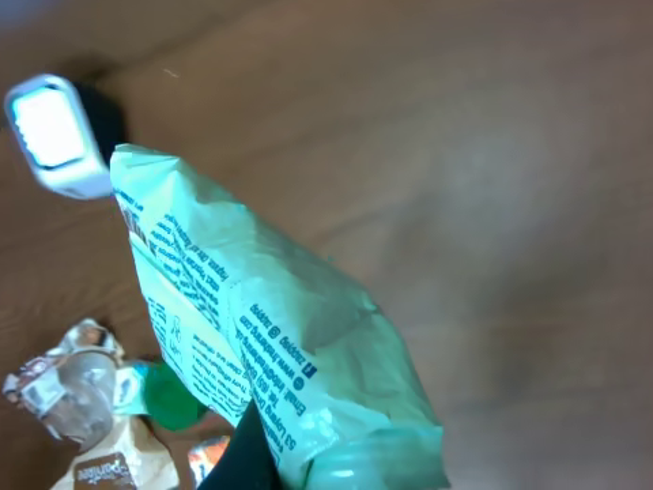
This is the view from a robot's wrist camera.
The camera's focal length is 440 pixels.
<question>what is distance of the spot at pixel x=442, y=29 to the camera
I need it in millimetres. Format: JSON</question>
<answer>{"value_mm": 408}</answer>
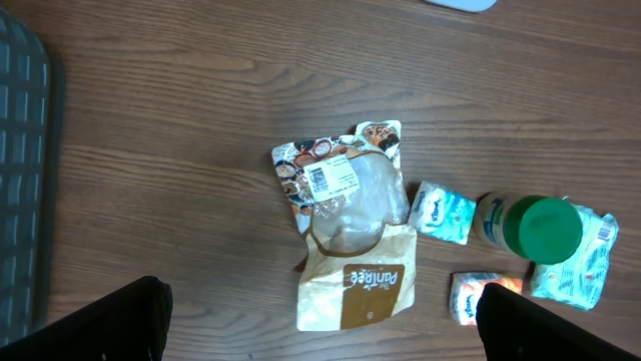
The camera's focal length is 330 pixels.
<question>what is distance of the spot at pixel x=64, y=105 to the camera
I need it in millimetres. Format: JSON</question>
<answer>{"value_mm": 352}</answer>
